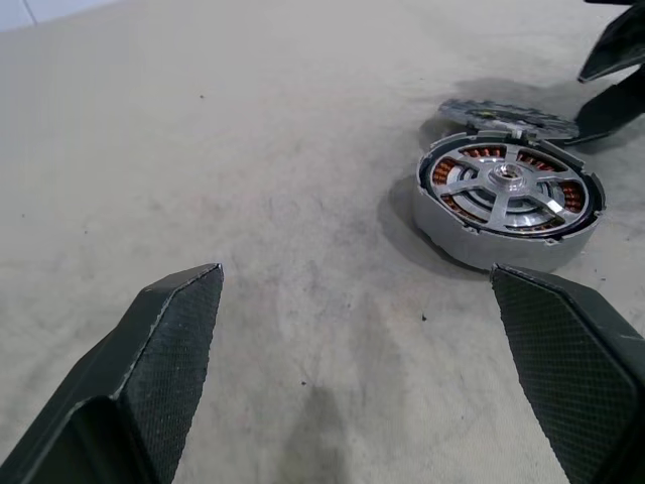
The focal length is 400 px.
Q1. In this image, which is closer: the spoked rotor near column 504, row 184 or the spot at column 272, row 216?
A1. the spoked rotor near column 504, row 184

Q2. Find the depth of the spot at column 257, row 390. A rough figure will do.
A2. 166 mm

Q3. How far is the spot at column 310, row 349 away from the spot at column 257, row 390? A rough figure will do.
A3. 29 mm

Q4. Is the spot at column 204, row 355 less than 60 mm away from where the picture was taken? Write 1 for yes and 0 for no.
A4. 0

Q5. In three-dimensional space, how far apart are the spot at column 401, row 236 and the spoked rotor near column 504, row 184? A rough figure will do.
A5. 57 mm

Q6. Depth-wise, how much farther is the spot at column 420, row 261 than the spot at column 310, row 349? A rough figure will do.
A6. 30 mm

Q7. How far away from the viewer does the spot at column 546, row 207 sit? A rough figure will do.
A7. 188 mm

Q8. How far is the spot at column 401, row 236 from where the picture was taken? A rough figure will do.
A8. 219 mm

